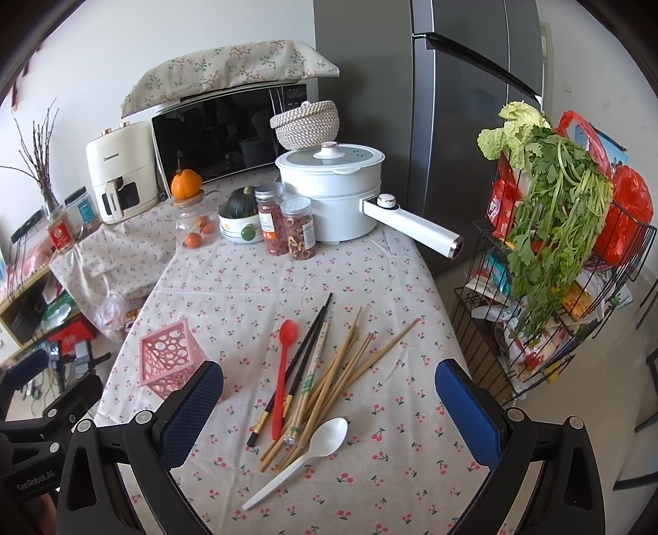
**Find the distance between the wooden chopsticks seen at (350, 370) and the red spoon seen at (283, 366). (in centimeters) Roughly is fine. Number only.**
9

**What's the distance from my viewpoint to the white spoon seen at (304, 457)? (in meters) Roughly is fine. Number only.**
0.24

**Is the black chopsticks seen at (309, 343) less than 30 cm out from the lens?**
no

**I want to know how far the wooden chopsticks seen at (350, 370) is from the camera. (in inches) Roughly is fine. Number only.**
13

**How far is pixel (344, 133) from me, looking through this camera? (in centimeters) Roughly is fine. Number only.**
79

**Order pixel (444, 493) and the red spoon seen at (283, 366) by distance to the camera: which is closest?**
pixel (444, 493)

